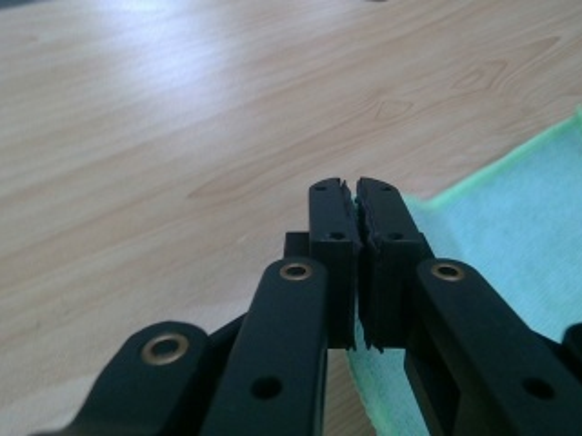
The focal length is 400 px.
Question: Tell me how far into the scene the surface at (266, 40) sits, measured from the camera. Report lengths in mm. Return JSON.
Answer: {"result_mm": 286}

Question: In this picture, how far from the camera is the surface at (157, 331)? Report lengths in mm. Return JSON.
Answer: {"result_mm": 66}

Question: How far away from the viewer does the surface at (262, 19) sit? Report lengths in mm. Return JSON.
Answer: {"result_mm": 301}

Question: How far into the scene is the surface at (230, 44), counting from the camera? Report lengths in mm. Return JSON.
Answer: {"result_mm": 282}

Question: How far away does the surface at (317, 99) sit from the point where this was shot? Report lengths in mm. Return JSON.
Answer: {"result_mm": 256}

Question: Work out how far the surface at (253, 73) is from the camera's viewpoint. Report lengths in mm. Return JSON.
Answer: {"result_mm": 266}

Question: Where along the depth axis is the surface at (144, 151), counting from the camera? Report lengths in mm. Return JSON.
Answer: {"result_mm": 227}

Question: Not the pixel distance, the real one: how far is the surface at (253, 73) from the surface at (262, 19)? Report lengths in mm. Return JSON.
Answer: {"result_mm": 65}

